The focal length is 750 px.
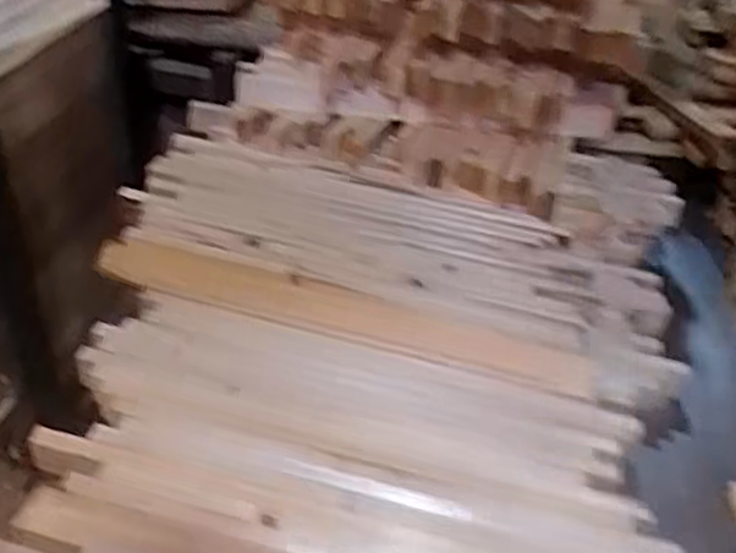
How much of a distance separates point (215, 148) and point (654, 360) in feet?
2.029

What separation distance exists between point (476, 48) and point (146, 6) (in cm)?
88.5

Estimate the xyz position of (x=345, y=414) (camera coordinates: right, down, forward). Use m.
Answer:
(-0.021, 0.128, 0.700)

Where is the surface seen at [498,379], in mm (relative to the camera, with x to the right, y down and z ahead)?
(132, 104, 762)

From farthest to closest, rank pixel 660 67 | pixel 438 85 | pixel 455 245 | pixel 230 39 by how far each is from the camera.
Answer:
pixel 230 39
pixel 660 67
pixel 438 85
pixel 455 245

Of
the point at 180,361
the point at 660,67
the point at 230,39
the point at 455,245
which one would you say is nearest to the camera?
the point at 180,361

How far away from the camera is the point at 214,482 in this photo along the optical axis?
640 mm

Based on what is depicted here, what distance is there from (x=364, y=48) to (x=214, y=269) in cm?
41.4

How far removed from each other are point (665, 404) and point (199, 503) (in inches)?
18.99

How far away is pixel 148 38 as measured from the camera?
1540mm

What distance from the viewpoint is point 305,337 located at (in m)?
0.790

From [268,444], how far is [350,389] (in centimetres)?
10.0

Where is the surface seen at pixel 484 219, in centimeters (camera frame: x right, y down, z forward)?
(14.5, -7.1, 93.6)

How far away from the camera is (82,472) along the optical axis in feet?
2.099

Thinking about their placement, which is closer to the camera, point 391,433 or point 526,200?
point 391,433

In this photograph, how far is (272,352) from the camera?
769mm

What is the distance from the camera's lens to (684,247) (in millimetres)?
1030

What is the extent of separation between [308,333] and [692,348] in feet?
1.581

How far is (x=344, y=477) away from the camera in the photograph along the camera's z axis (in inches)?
25.57

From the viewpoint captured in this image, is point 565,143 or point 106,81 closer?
point 565,143

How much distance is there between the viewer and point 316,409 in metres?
0.705

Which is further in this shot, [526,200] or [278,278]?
[526,200]

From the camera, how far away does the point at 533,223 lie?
3.057 ft
